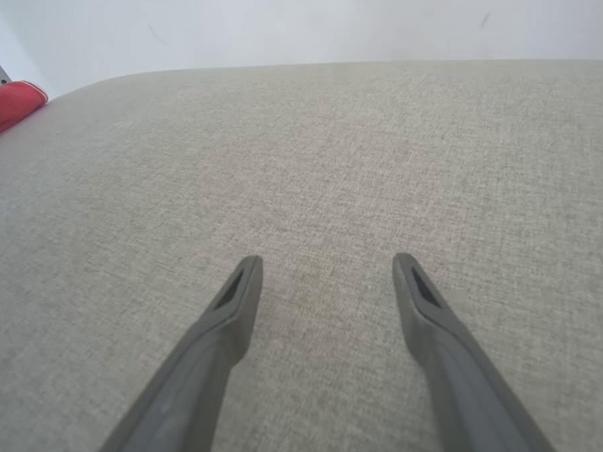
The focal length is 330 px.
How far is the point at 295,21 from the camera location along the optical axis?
0.533 metres

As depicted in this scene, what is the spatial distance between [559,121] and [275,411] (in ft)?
0.588

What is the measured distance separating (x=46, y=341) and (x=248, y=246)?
0.083 m

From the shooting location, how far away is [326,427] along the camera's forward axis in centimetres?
7.8

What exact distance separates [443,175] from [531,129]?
0.056m

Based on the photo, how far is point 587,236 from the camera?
3.75 inches

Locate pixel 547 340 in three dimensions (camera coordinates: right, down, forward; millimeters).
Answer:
(66, 30, 77)

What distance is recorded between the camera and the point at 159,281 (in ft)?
0.430

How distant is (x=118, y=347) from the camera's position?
11.5 cm

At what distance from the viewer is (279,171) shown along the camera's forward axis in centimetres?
16.7

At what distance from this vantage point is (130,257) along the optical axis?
0.145 metres

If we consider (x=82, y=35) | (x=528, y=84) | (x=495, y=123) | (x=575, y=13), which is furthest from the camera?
(x=82, y=35)

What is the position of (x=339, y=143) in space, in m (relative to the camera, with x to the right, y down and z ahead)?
(0.020, -0.044, 0.175)

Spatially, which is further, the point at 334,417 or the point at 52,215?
the point at 52,215

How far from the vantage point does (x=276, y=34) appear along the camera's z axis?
22.12 inches

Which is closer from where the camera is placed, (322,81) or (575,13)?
(322,81)

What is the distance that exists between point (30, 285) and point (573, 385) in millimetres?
204

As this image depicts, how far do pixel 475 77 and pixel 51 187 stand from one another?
275 mm

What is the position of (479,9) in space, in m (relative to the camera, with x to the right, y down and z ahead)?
(0.219, -0.269, 0.395)

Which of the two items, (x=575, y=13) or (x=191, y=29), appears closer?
(x=575, y=13)

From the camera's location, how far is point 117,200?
181 millimetres

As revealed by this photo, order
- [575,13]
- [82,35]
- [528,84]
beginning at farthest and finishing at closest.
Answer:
[82,35] > [575,13] > [528,84]

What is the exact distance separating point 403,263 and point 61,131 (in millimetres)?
332
